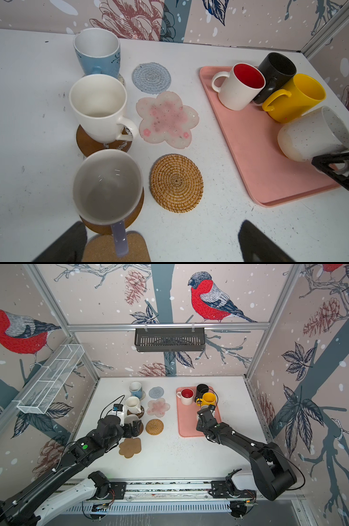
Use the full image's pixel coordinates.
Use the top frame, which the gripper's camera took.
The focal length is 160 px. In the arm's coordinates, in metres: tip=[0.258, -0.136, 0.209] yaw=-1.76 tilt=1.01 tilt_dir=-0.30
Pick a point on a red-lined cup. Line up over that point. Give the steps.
Red-lined cup: at (237, 89)
Spot straight below the gripper: (137, 234)
Error right in the image ≈ 0.209 m
Error up in the image ≈ 0.276 m
Image right, in the arm's axes = (cos(yaw), sin(yaw)) = (cos(-1.76), sin(-1.76)) = (-0.188, -0.982)
Image up, in the arm's axes = (-sin(yaw), cos(yaw)) = (0.982, -0.188)
Move = error right · image right + error up · image up = 0.209 · (-0.188, -0.982) + 0.276 · (0.982, -0.188) = (0.232, -0.257) m
Target = tip + move = (0.258, -0.136) + (0.232, -0.257) = (0.490, -0.393) m
Length of the move = √(0.232² + (-0.257)²) = 0.346 m
Already lined up (within 0.02 m)? 0.346 ≥ 0.02, so no
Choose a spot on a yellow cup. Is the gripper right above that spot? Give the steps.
Yellow cup: at (295, 97)
Spot straight below the gripper: (137, 234)
Error right in the image ≈ 0.343 m
Error up in the image ≈ 0.258 m
Image right, in the arm's axes = (cos(yaw), sin(yaw)) = (cos(-1.76), sin(-1.76)) = (-0.188, -0.982)
Image up, in the arm's axes = (-sin(yaw), cos(yaw)) = (0.982, -0.188)
Move = error right · image right + error up · image up = 0.343 · (-0.188, -0.982) + 0.258 · (0.982, -0.188) = (0.189, -0.385) m
Target = tip + move = (0.258, -0.136) + (0.189, -0.385) = (0.447, -0.521) m
Length of the move = √(0.189² + (-0.385)²) = 0.429 m
Lined up (within 0.02 m)? 0.429 ≥ 0.02, so no
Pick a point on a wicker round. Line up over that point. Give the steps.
Wicker round: at (176, 182)
Spot straight below the gripper: (137, 234)
Error right in the image ≈ 0.069 m
Error up in the image ≈ 0.082 m
Image right, in the arm's axes = (cos(yaw), sin(yaw)) = (cos(-1.76), sin(-1.76)) = (-0.188, -0.982)
Image up, in the arm's axes = (-sin(yaw), cos(yaw)) = (0.982, -0.188)
Move = error right · image right + error up · image up = 0.069 · (-0.188, -0.982) + 0.082 · (0.982, -0.188) = (0.068, -0.083) m
Target = tip + move = (0.258, -0.136) + (0.068, -0.083) = (0.326, -0.219) m
Length of the move = √(0.068² + (-0.083)²) = 0.107 m
Already lined up (within 0.02 m)? 0.107 ≥ 0.02, so no
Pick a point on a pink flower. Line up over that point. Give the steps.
Pink flower: at (167, 119)
Spot straight below the gripper: (137, 234)
Error right in the image ≈ 0.053 m
Error up in the image ≈ 0.223 m
Image right, in the arm's axes = (cos(yaw), sin(yaw)) = (cos(-1.76), sin(-1.76)) = (-0.188, -0.982)
Image up, in the arm's axes = (-sin(yaw), cos(yaw)) = (0.982, -0.188)
Move = error right · image right + error up · image up = 0.053 · (-0.188, -0.982) + 0.223 · (0.982, -0.188) = (0.209, -0.094) m
Target = tip + move = (0.258, -0.136) + (0.209, -0.094) = (0.467, -0.230) m
Length of the move = √(0.209² + (-0.094)²) = 0.229 m
Already lined up (within 0.02 m)? 0.229 ≥ 0.02, so no
